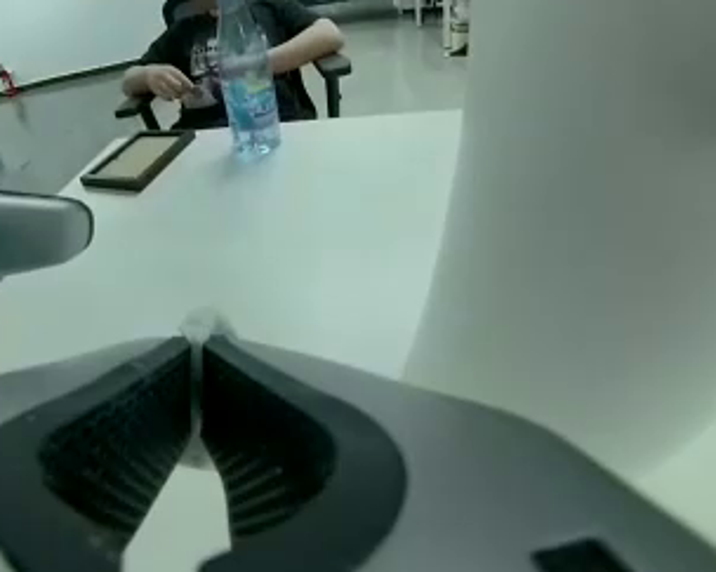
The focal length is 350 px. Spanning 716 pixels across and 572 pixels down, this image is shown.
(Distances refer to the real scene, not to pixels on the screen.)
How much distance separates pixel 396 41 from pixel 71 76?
389.7cm

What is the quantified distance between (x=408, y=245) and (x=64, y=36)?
14.777 ft

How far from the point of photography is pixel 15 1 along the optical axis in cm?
178.7

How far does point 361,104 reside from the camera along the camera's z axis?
238.5cm

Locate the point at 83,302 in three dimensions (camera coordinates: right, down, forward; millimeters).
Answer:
(-231, 30, 256)

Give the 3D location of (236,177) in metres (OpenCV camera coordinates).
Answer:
(-0.134, -0.121, 0.382)

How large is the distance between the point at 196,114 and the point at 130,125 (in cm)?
151.3

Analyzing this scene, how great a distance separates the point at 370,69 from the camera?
289.7 cm

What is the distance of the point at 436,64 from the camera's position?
2.879 meters

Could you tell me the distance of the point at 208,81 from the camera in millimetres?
816

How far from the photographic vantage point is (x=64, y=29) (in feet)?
7.332

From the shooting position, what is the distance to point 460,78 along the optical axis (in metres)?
2.640

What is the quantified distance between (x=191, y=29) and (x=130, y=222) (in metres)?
0.911

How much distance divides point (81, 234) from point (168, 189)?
299mm

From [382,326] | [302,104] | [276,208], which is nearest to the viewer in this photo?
[382,326]

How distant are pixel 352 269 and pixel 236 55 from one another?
26.3cm

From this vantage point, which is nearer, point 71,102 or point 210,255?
point 210,255

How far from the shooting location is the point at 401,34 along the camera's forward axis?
366.3 cm

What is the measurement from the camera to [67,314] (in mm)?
246

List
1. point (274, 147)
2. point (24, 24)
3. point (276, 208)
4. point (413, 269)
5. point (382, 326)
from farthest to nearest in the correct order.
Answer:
point (24, 24), point (274, 147), point (276, 208), point (413, 269), point (382, 326)

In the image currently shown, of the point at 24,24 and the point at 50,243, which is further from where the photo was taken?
the point at 24,24

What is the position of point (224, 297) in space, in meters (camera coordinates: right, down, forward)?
(-0.102, 0.013, 0.276)
